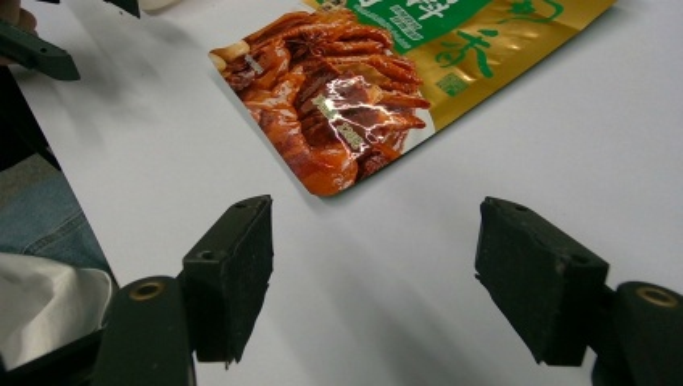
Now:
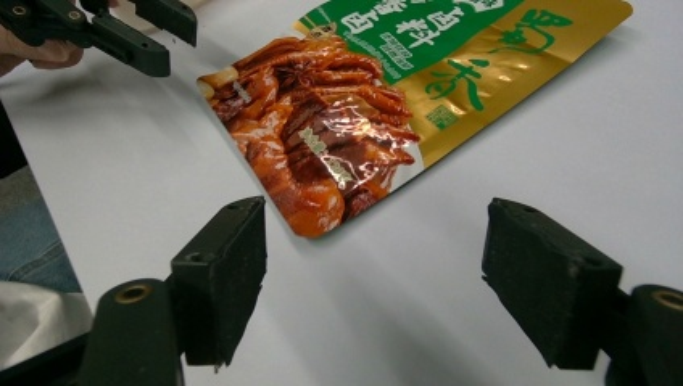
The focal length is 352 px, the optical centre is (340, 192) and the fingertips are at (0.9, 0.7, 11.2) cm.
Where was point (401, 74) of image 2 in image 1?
[411, 45]
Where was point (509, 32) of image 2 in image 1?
[518, 3]
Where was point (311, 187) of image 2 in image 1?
[325, 150]
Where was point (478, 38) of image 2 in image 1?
[487, 9]
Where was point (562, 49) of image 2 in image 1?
[571, 17]
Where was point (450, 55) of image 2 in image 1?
[459, 26]
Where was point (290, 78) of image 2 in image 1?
[302, 49]
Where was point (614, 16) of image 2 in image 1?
out of view
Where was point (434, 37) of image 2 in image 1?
[443, 10]
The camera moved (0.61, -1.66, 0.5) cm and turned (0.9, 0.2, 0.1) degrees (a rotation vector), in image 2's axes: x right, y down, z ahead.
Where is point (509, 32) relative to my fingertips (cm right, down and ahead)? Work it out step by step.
Same point in image 1: (518, 3)
Lens distortion: small, but the shift is too small to rely on once the turn is undone
Depth by eye: about 21.6 cm
Right of the camera: about 10.5 cm
Down from the camera: about -9.9 cm
From the fingertips = (right, down, depth) - fingertips = (10.5, -9.9, 21.6) - (0.9, 0.7, 11.2) = (9.6, -10.6, 10.4) cm
Between the fingers? no
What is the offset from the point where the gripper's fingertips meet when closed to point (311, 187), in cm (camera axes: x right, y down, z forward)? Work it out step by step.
Same point in image 1: (325, 150)
Lens distortion: small
Corrected for the turn = (325, 150) rotated by (-0.9, -0.2, -0.1) degrees = (324, 156)
Parallax in y = 156 - 187 = -31 px
Pixels from centre = 156 - 192 = -36 px
Depth = (focal length * move down - pixels from centre * move ahead) / parallax = (352 * (-1.66) - (-36) * 0.5) / (-31) = (-584.32 - (-18)) / (-31) = -566.32 / (-31) = 18.3 cm
Right of the camera = (x - centre x) * depth / focal length = (311 - 340) * 18.3 / 352 = -1.5 cm
Down from the camera = (y - centre y) * depth / focal length = (187 - 192) * 18.3 / 352 = -0.3 cm
From the fingertips = (right, down, depth) - fingertips = (-1.5, -0.3, 18.3) - (0.9, 0.7, 11.2) = (-2.4, -1.0, 7.1) cm
Between the fingers? no
